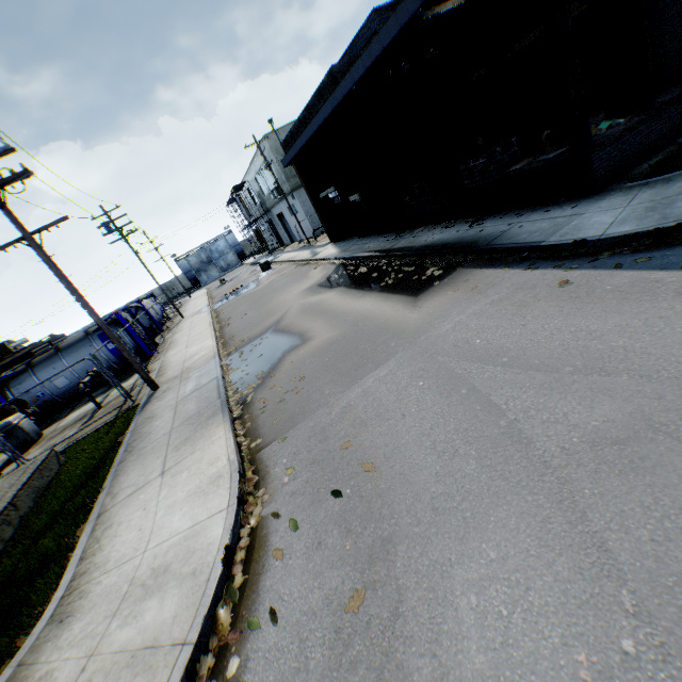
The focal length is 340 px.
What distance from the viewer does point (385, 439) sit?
478 cm

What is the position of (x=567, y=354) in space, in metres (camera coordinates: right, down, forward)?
(3.01, 0.18, 4.53)

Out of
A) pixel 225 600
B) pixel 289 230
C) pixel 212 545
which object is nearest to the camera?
pixel 225 600

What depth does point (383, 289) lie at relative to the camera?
10.6 m

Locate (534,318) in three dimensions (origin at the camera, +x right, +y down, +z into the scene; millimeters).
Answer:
(3164, -375, 5578)

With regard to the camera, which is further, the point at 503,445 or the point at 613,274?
the point at 613,274

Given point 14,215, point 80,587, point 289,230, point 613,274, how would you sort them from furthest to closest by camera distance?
point 289,230 > point 14,215 > point 613,274 > point 80,587

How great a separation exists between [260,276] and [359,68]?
2145cm

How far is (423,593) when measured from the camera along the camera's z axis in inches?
115

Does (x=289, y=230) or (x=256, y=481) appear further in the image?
(x=289, y=230)

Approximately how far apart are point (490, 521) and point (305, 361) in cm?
599

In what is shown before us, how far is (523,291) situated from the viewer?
6.47m

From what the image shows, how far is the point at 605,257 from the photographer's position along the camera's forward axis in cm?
612

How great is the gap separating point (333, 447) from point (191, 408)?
5373 millimetres

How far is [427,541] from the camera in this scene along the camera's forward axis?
10.8 feet

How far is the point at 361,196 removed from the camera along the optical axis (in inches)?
697

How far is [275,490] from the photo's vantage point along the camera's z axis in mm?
4945

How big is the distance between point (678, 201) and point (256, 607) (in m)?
9.18

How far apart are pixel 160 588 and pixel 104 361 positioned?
17.9 metres

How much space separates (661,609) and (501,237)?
27.7 feet

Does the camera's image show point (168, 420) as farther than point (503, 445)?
Yes

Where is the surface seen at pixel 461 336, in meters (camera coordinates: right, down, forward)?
(2.18, -0.09, 6.15)

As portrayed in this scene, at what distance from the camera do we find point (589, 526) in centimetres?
277
